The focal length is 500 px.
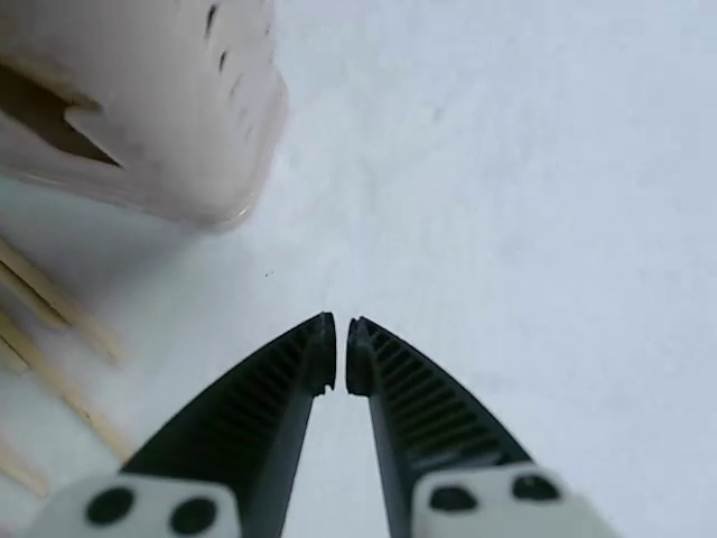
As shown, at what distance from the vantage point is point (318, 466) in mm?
198

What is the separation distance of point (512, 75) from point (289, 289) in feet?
0.462

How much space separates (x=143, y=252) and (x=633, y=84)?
232mm

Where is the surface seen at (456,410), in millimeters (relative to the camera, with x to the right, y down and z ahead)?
(17, 28, 100)

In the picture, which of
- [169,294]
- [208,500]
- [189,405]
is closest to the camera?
[208,500]

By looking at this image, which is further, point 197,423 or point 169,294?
point 169,294

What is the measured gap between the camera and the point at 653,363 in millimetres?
219

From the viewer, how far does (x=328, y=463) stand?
198 mm

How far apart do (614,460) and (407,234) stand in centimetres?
12.7

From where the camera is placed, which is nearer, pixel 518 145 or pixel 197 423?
pixel 197 423

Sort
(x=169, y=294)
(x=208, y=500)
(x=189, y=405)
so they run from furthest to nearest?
(x=169, y=294), (x=189, y=405), (x=208, y=500)

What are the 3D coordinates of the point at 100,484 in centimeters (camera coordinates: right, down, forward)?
(-4.0, 3.2, 7.5)

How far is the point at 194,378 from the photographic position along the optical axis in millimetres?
198

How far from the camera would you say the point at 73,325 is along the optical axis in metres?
0.197

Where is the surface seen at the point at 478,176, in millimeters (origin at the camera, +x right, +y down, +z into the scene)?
(49, -41, 223)

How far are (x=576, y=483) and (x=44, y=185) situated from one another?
0.804 feet

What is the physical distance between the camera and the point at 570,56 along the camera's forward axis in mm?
237

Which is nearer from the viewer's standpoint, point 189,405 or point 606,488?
point 189,405

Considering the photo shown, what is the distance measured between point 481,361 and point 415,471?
133 mm

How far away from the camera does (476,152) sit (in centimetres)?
22.5

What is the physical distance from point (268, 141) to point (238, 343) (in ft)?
0.273

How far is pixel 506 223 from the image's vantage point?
0.727 feet

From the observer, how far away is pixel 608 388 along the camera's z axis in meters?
0.215
